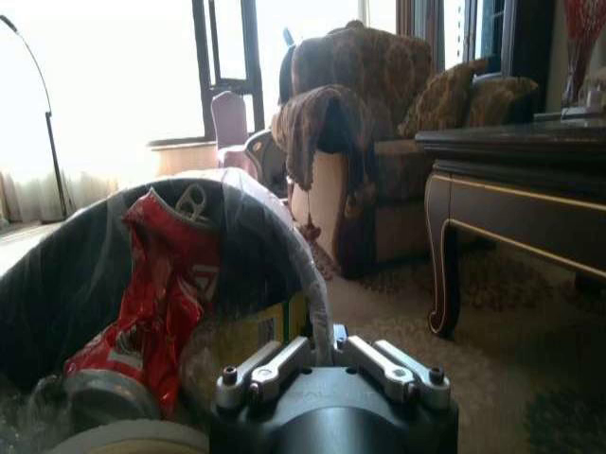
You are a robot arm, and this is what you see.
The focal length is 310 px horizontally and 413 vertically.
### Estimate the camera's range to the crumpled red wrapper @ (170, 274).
I'd estimate 9.1 in.

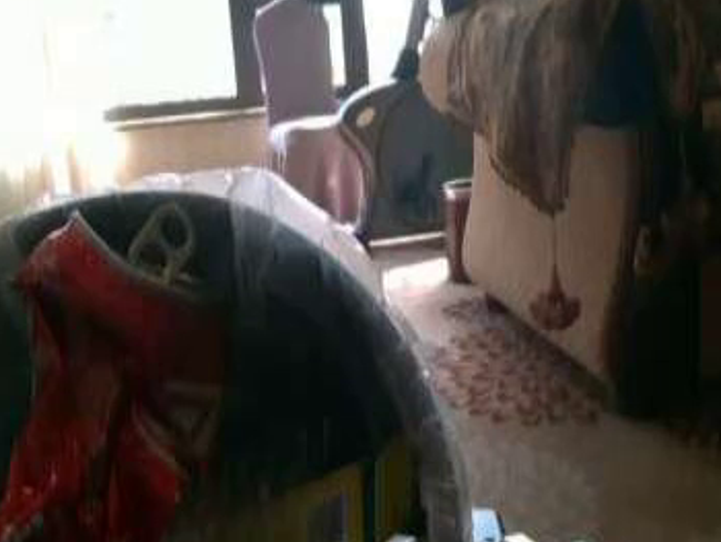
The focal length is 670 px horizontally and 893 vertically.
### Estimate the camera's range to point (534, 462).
I'd estimate 48.8 in.

